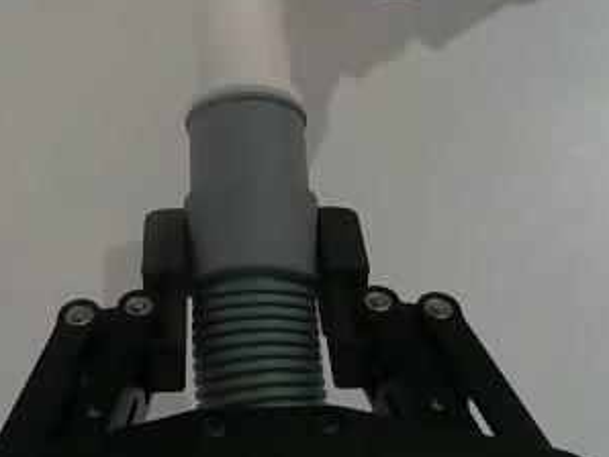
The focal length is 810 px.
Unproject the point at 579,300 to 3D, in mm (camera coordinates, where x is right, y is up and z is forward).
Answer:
(82, -21, 254)

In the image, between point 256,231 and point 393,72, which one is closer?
point 256,231

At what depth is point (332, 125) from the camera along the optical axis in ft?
0.884

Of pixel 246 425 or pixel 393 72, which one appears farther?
pixel 393 72

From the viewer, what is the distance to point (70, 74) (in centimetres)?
27.1

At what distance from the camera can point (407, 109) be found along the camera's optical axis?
27.4 cm

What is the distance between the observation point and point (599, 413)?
0.791 feet

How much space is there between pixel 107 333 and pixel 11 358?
0.111 m

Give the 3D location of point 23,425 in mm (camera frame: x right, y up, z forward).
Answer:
(-41, -28, 116)

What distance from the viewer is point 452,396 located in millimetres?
127

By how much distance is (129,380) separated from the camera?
12.8cm

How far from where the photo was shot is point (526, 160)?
271mm

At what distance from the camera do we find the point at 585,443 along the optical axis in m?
0.238

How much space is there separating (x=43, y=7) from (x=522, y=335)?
198 millimetres

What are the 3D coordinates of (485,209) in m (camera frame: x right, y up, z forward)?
(0.057, 0.007, 0.263)

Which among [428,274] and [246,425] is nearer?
[246,425]

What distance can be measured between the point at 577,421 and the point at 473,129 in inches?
3.75

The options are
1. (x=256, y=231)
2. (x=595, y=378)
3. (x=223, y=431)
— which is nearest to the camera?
(x=223, y=431)

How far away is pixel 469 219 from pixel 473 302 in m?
0.027

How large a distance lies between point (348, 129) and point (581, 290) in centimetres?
8.7

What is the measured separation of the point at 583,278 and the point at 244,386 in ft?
0.500

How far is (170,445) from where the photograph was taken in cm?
10.2

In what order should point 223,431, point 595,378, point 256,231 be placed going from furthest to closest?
point 595,378 > point 256,231 > point 223,431
